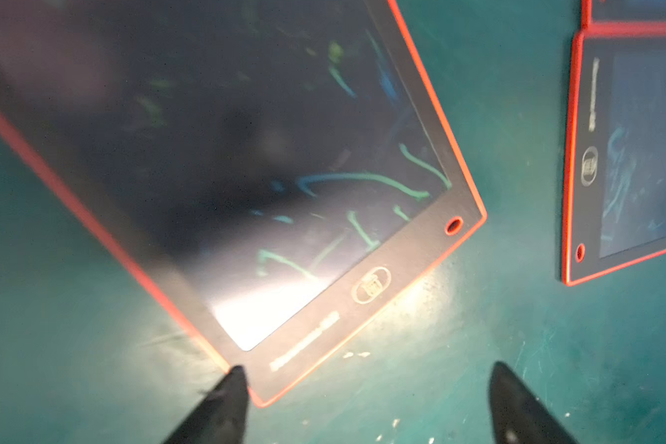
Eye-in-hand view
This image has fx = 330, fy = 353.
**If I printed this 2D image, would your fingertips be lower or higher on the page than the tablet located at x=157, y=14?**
lower

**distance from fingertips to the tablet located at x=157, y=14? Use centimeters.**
13.0 cm

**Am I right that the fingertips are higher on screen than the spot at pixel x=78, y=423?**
yes

